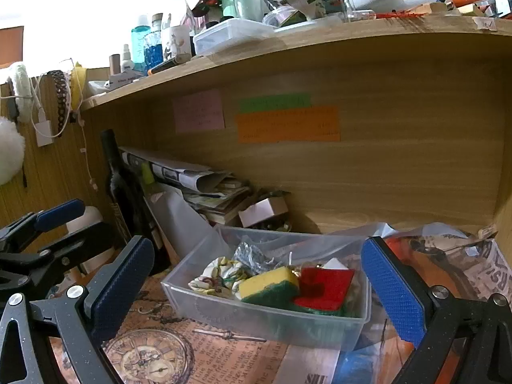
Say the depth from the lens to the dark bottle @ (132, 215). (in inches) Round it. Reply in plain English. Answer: In this image, the depth of the dark bottle @ (132, 215) is roughly 16 inches.
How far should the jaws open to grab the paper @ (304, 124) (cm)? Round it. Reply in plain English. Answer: From the image, the width of the paper @ (304, 124) is estimated at 6 centimeters.
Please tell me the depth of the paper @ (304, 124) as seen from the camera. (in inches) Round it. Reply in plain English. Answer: In this image, the depth of the paper @ (304, 124) is roughly 17 inches.
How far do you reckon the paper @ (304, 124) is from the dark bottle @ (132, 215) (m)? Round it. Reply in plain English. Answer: In the real scene, the paper @ (304, 124) and the dark bottle @ (132, 215) are separated by 0.35 meters, point to point.
